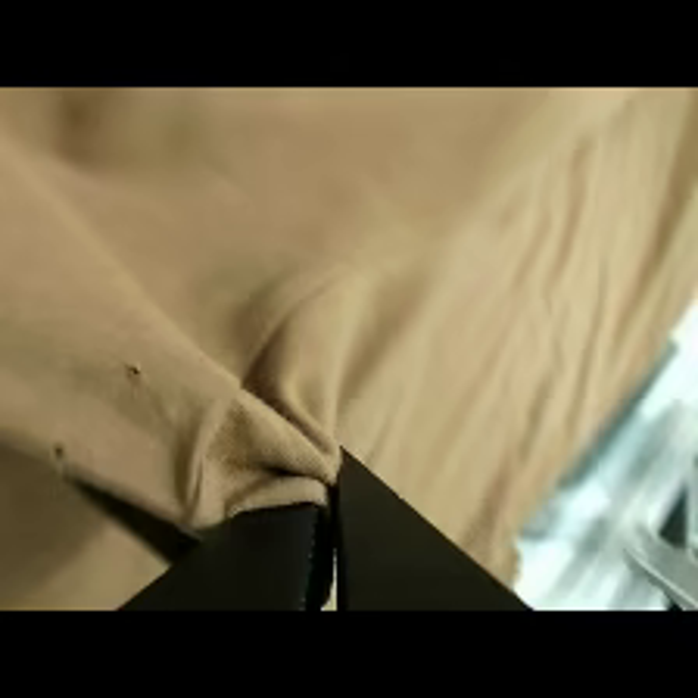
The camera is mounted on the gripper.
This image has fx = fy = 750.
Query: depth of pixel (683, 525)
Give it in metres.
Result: 0.695 metres.
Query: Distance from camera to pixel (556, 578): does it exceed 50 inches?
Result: No.
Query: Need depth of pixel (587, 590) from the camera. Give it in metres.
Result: 0.576 metres.
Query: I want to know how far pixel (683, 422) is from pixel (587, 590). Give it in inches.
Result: 7.4 inches.
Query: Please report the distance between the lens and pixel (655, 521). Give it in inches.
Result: 24.4 inches.
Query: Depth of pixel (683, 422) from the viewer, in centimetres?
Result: 66.0 centimetres.
